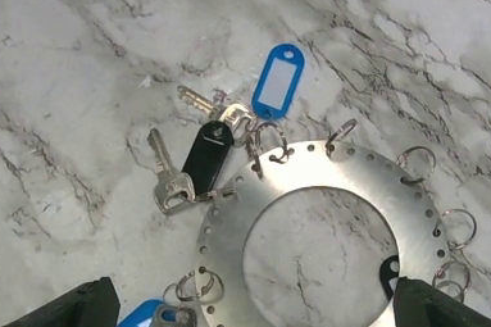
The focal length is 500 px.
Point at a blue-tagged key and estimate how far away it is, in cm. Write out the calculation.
Pixel: (283, 68)
Opposite edges: (265, 118), (291, 45)
Size in the image = √((291 - 265)² + (118 - 45)²) = 77 px
Actual size ≈ 4.8 cm
Depth = focal length · actual size / size in the image = 500 · 4.8 / 77 = 31.2 cm
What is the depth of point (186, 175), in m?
0.292
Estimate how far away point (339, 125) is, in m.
0.293
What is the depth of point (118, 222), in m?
0.293
